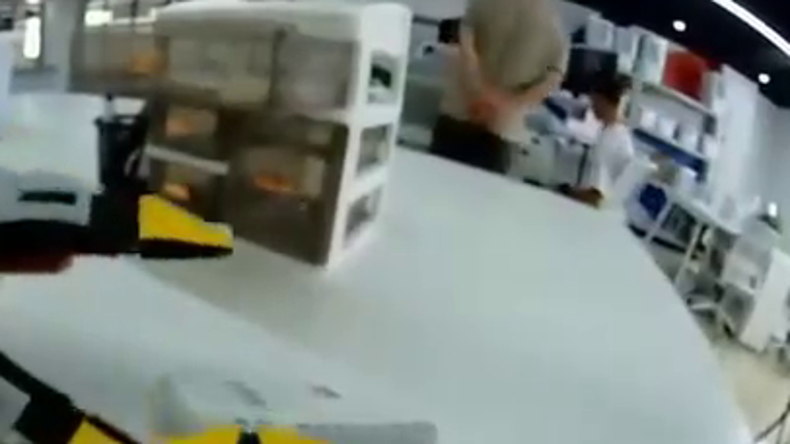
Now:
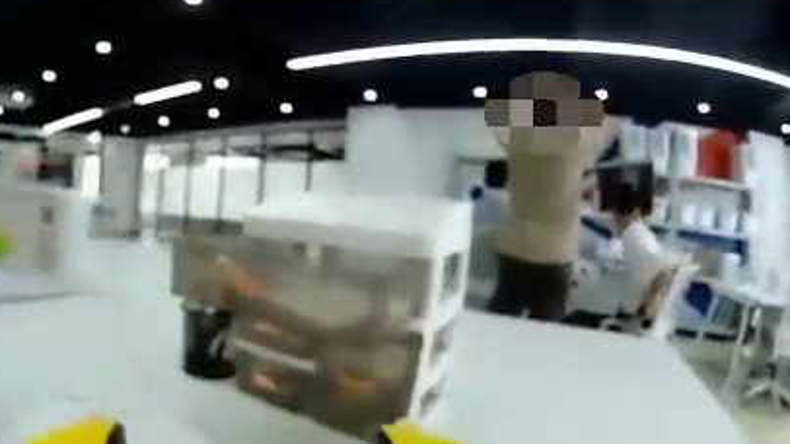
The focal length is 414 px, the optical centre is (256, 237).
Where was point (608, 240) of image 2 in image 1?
[563, 119]
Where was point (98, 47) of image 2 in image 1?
out of view
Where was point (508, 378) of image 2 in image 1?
[452, 213]
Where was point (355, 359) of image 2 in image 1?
[273, 162]
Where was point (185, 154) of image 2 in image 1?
[129, 7]
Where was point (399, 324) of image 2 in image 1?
[323, 112]
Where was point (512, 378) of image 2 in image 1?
[456, 214]
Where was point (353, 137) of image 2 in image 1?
out of view
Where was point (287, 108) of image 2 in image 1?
out of view
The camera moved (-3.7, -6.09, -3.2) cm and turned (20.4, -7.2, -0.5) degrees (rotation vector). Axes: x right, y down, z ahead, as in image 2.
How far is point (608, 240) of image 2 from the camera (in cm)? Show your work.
In image 1: (563, 119)
Lens distortion: too large to triangulate
Depth by eye ≈ 325.7 cm
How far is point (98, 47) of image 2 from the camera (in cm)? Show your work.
In image 1: out of view, so can't triangulate
Depth by eye ≈ 394.2 cm
